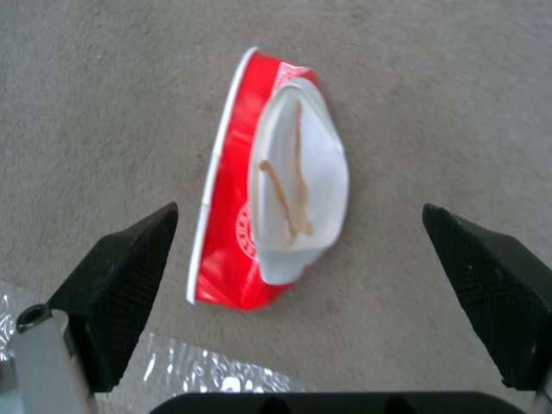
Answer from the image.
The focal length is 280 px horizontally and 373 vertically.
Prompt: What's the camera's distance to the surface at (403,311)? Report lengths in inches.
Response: ~7 in

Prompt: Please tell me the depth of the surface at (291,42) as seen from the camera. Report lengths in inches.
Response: ~9 in

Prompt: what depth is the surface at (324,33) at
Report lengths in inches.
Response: ~9 in

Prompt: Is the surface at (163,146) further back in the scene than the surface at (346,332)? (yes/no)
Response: yes

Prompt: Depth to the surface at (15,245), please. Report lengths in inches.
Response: ~9 in

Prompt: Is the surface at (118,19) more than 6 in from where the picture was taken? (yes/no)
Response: yes

